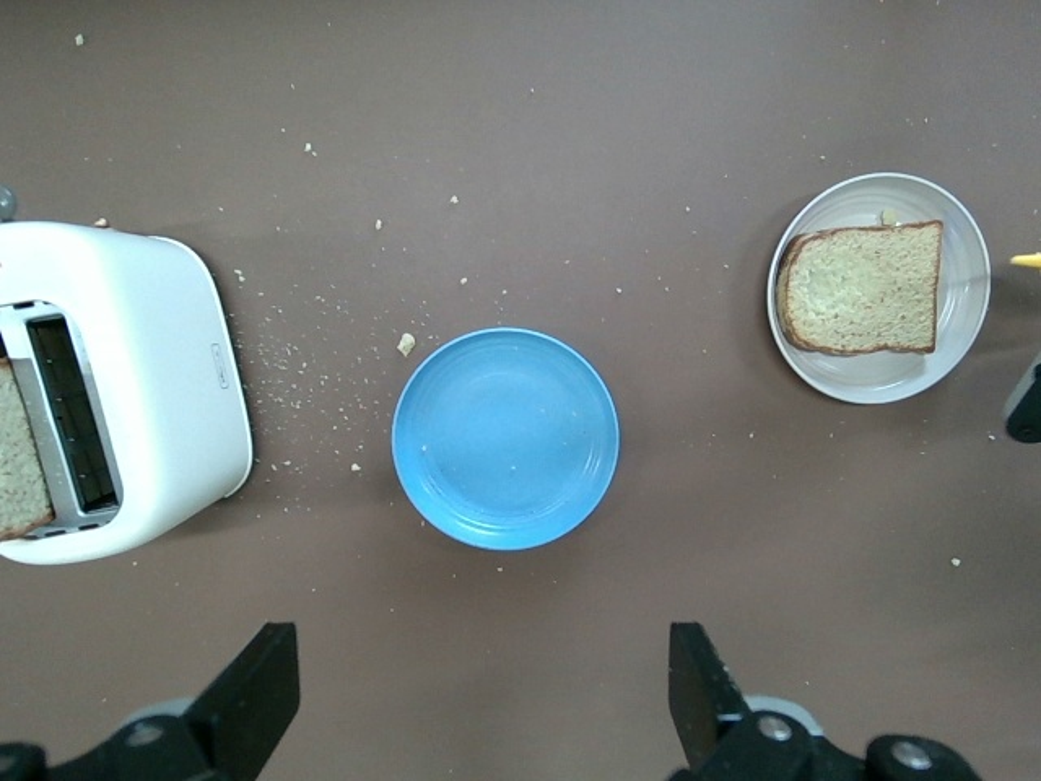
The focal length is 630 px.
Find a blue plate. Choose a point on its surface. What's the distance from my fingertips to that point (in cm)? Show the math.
Where the fingertips would meet: pixel (486, 636), depth ~ 16.4 cm
Blue plate: pixel (505, 436), depth ~ 56.9 cm
Ahead = object depth - fingertip depth = 56.9 - 16.4 = 40.5 cm
Right of the fingertips ~ -0.9 cm
Down from the fingertips ~ -2.7 cm
Distance = sqrt(ahead**2 + right**2 + down**2) = sqrt(40.5**2 + (-0.9)**2 + (-2.7)**2) = 40.6 cm
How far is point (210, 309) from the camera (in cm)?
51.8
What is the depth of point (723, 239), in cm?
55.6
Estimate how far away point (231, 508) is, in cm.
57.5
